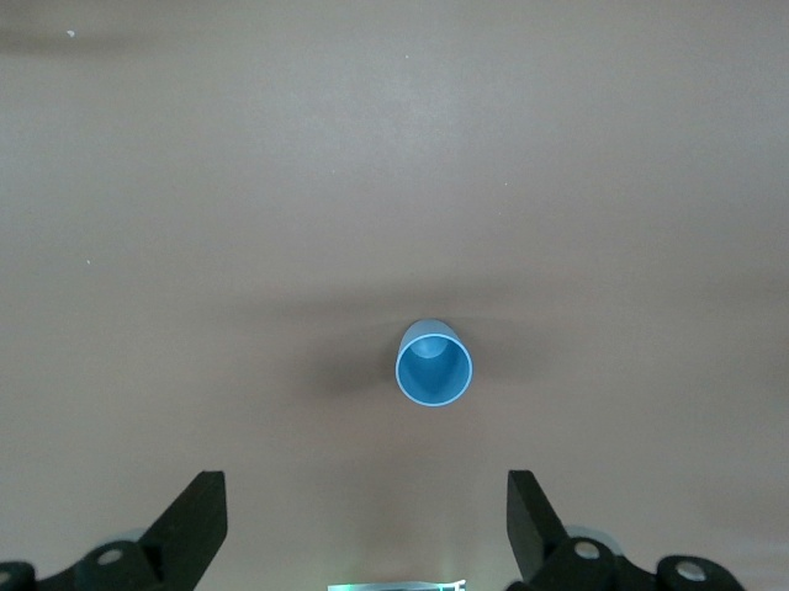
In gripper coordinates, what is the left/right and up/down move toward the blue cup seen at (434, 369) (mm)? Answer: 52 mm right / 53 mm down
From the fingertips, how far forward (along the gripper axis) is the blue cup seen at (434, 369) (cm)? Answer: approximately 39.3 cm
